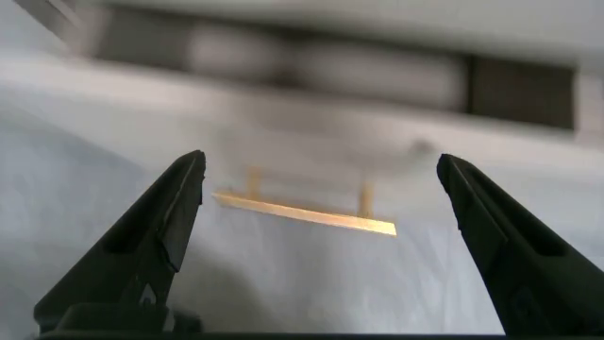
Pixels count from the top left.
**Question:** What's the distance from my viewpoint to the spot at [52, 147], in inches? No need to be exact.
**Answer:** 29 in

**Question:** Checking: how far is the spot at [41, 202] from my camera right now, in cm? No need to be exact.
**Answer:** 70 cm

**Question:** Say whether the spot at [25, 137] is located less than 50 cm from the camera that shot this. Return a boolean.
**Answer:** false

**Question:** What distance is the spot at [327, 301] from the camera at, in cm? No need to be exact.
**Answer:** 62 cm

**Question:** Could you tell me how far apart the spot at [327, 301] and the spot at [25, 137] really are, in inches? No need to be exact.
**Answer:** 32 in

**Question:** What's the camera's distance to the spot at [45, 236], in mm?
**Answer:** 678 mm

